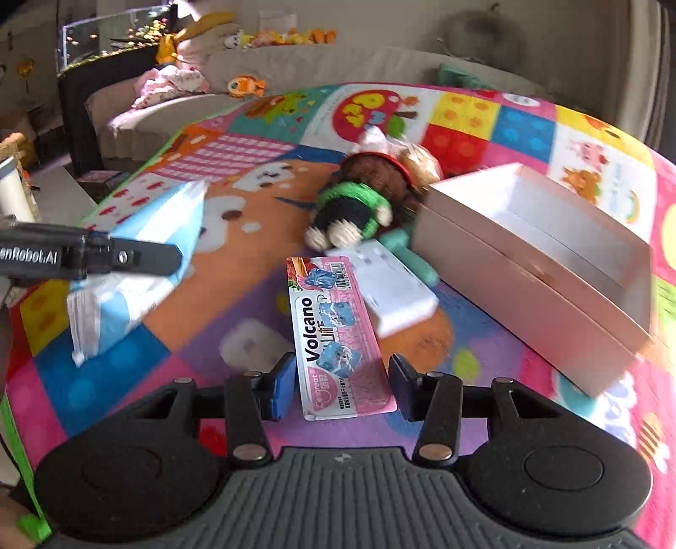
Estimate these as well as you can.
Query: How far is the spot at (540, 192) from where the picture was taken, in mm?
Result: 296 mm.
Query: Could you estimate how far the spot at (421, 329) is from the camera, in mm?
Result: 206 mm.
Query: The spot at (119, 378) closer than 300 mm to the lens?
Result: Yes.
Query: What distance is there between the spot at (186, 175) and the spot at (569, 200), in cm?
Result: 52.2 cm.
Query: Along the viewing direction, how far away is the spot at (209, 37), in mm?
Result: 1377 mm.
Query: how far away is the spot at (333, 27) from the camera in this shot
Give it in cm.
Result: 118.1 cm.
